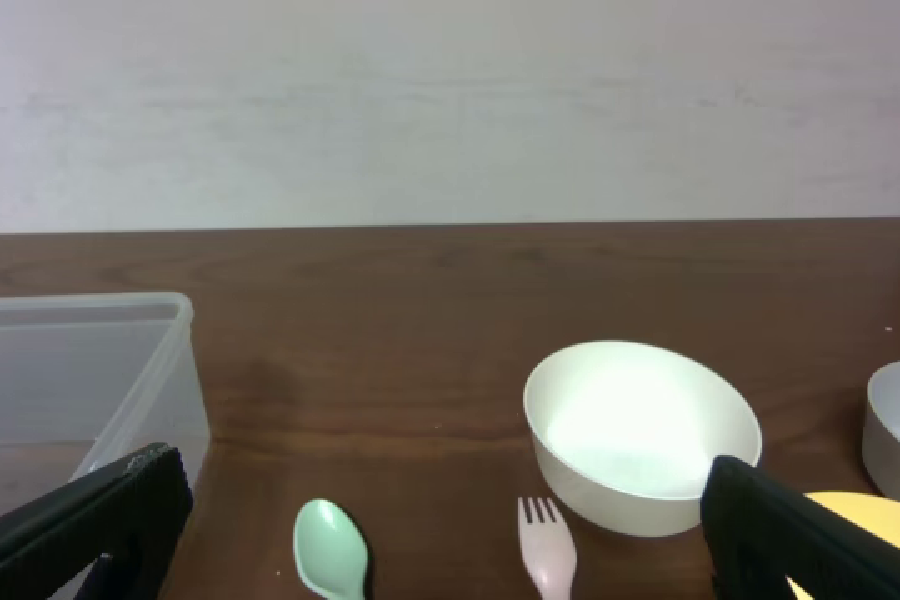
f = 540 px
Q1. What is the depth gap between the gripper fingertips and the white bowl near x=635, y=415, along the approach direction only, in centimeters? Number only.
A1. 20.4

Q2. what's the forward distance to the container near x=54, y=384 from the fingertips along the approach axis
Answer in centimeters. Number only.
A2. 19.2

Q3. How far must I translate sideways so my jaws align with the white bowl near x=635, y=415, in centimeters?
A3. 12.2 right

Q4. The container near x=54, y=384 sideways from the fingers: how far, in centimeters?
A4. 22.6 left

